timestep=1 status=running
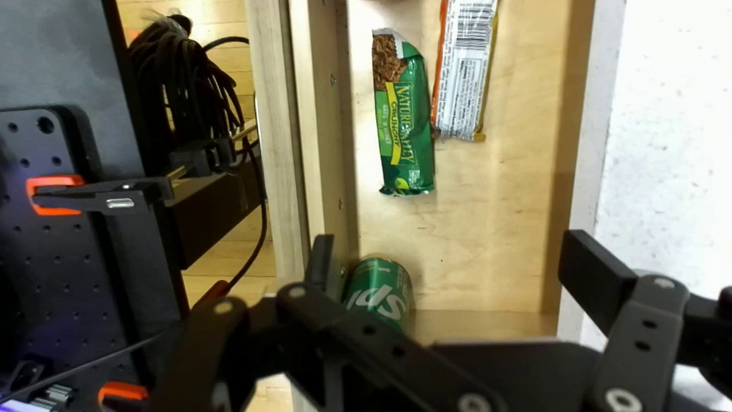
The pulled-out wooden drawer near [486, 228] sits 379 mm from the camera.
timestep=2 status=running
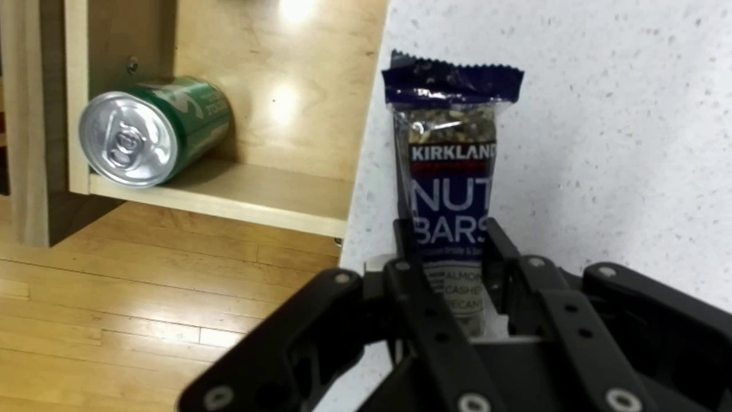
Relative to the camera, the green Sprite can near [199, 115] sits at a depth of 267 mm.
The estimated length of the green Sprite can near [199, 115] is 107 mm.
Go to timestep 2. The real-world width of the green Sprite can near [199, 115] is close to 57 mm.
